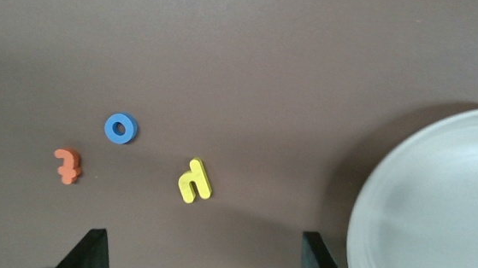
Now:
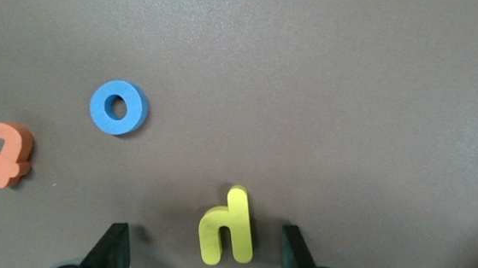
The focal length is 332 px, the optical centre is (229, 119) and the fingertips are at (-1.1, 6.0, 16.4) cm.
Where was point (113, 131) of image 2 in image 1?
[120, 141]
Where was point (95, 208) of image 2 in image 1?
[122, 185]
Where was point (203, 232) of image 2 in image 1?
[181, 186]
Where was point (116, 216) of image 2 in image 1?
[134, 187]
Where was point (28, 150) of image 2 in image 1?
[77, 161]
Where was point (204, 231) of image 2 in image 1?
[182, 185]
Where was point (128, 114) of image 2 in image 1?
[126, 131]
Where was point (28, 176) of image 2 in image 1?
[81, 175]
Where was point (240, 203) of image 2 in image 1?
[197, 167]
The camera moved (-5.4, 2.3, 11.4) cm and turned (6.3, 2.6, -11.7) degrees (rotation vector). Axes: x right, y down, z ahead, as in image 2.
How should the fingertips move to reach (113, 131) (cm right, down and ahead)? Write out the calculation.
In image 1: (120, 141)
Lens distortion: small
Without the rotation = (120, 141) rotated by (-6.3, -2.6, 11.7) degrees = (96, 154)
Disparity in y = 154 - 131 = 23 px
Pixels from centre = 154 - 119 = 35 px
Depth = (focal length · move down - pixels from centre · move ahead) / disparity = (332 · 2.3 - 35 · 11.4) / 23 = (763.6 - 399) / 23 = 364.6 / 23 = 15.9 cm
Right of the camera = (x - centre x) · depth / focal length = (113 - 229) · 15.9 / 332 = -5.6 cm
Down from the camera = (y - centre y) · depth / focal length = (131 - 119) · 15.9 / 332 = 0.6 cm
From the fingertips = (right, down, depth) - fingertips = (-5.6, 0.6, 15.9) - (-1.1, 6.0, 16.4) = (-4.5, -5.4, -0.5) cm
If I closed now, would that point be between the fingertips? no
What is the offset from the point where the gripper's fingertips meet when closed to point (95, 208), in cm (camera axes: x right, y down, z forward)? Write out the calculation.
In image 1: (122, 185)
Lens distortion: small
Without the rotation = (122, 185) rotated by (-6.3, -2.6, 11.7) degrees = (87, 199)
Disparity in y = 199 - 208 = -9 px, too small to triangulate
Depth by eye ≈ 16.1 cm
Right of the camera = (x - centre x) · depth / focal length = (95 - 229) · 16.1 / 332 = -6.5 cm
Down from the camera = (y - centre y) · depth / focal length = (208 - 119) · 16.1 / 332 = 4.3 cm
From the fingertips = (right, down, depth) - fingertips = (-6.5, 4.3, 16.1) - (-1.1, 6.0, 16.4) = (-5.4, -1.7, -0.3) cm
If I closed now, would that point be between the fingertips? no
